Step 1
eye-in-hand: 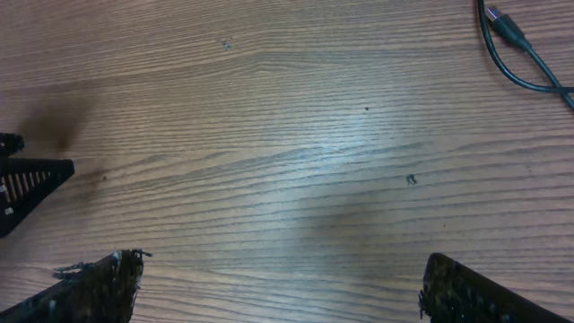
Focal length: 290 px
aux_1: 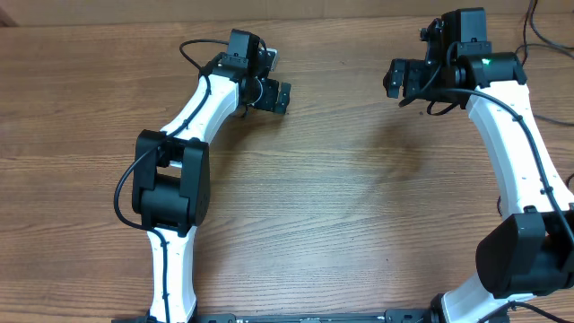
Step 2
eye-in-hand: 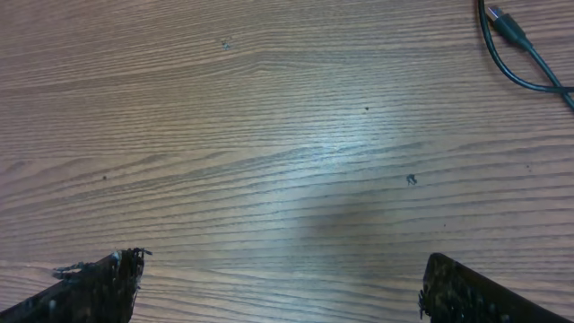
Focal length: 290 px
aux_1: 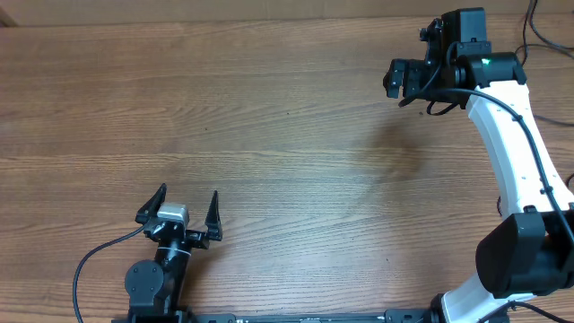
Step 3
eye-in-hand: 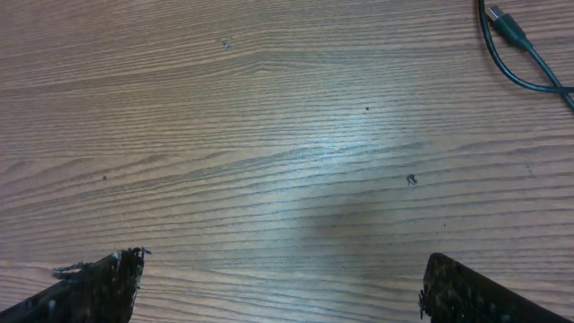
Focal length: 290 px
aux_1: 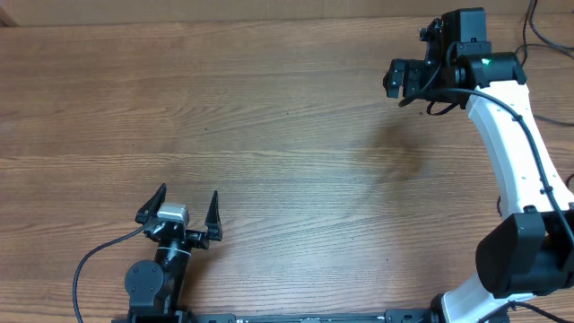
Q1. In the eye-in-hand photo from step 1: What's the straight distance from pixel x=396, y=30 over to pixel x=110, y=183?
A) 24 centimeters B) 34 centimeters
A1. B)

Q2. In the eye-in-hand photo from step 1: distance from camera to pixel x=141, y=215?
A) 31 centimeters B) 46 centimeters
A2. A)

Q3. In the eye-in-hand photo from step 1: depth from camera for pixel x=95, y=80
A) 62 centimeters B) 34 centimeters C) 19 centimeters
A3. B)

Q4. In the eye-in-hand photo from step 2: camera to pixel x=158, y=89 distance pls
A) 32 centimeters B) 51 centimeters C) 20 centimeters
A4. A)

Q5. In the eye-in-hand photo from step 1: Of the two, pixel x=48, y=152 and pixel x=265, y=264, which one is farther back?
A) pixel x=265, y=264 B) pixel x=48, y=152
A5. B)

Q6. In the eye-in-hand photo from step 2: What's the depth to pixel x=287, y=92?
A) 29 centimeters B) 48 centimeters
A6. A)

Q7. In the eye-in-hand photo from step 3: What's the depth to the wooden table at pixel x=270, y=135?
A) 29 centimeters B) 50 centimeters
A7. A)

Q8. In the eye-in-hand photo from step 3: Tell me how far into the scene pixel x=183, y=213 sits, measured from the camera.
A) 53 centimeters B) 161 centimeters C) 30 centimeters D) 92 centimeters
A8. C)

